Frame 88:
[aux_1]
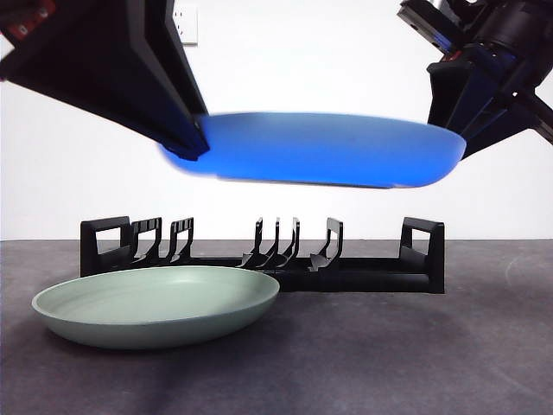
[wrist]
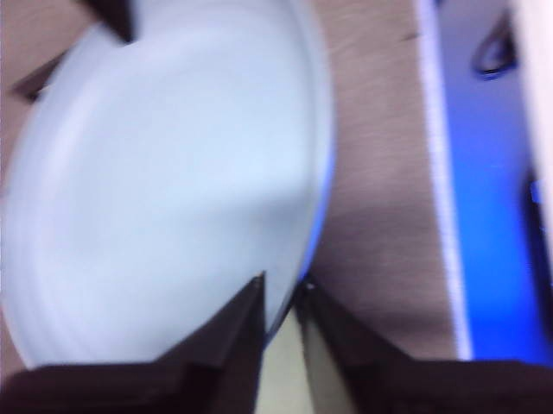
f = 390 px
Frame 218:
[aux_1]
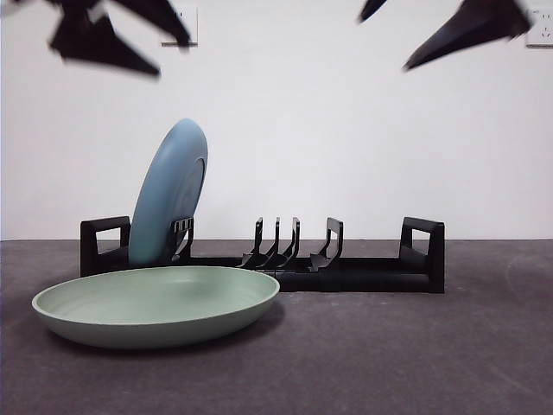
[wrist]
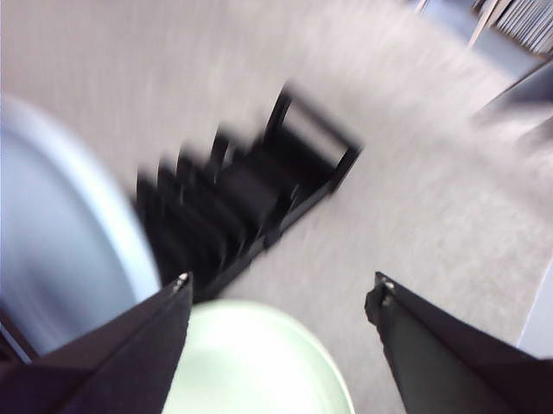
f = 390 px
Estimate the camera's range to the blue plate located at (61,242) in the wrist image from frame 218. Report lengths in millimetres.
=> 264 millimeters.
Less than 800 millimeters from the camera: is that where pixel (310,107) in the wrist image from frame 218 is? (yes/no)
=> Yes.
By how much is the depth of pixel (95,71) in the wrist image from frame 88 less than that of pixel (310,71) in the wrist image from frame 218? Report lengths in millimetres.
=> 408 millimeters.
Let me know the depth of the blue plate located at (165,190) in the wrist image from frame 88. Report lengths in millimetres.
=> 190 millimeters.
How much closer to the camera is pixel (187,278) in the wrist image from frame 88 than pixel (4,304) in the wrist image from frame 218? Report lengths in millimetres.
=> 104 millimeters.
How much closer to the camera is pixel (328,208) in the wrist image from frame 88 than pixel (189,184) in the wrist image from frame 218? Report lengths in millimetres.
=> 71 millimeters.
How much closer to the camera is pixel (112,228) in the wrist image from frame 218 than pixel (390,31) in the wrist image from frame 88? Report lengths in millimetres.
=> 79 millimeters.
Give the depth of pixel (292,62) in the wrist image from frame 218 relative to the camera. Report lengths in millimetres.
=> 630 millimeters.
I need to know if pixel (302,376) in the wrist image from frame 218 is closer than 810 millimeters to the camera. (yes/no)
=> Yes.
